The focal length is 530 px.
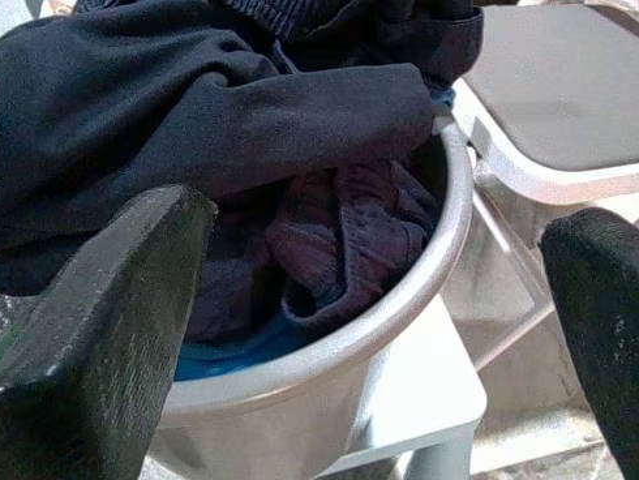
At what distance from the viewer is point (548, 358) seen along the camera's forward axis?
2.805 ft

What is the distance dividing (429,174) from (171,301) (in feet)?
0.80

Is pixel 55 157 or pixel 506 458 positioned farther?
pixel 506 458

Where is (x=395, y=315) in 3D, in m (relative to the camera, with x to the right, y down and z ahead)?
(0.033, 0.032, 0.223)

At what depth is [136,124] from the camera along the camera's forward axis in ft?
0.66

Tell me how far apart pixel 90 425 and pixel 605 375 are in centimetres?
7.2

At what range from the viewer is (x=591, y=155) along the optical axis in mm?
557

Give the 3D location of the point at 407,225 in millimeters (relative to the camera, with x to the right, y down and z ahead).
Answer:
(43, -7, 256)

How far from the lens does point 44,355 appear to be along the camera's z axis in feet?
0.20

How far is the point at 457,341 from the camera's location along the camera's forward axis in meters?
0.58

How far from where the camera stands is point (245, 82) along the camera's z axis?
219 mm

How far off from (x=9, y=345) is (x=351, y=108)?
0.19m

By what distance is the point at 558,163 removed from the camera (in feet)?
1.80

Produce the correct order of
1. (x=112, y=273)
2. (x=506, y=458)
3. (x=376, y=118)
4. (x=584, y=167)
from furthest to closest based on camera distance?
(x=506, y=458) > (x=584, y=167) > (x=376, y=118) > (x=112, y=273)

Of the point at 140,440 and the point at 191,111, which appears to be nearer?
the point at 140,440

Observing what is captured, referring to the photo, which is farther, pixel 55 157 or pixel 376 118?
pixel 376 118

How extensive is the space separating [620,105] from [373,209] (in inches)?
20.72

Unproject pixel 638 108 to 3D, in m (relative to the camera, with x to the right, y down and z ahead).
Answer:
(0.388, -0.159, 0.613)

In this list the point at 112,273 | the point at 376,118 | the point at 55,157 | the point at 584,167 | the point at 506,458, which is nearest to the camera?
the point at 112,273

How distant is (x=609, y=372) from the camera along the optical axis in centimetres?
7.8

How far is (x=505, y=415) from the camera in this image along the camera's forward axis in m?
0.81

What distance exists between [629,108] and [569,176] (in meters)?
0.17

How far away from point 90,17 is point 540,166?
47.1 centimetres
